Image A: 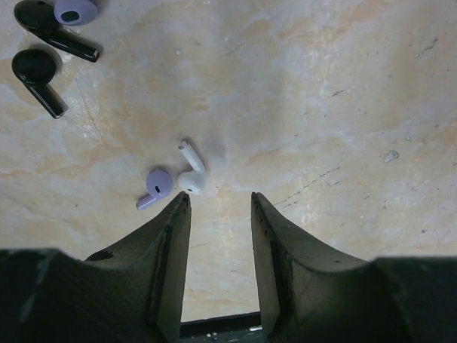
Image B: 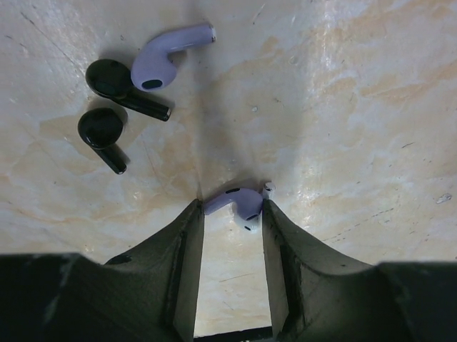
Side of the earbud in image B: left.
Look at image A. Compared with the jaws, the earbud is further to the left in the image.
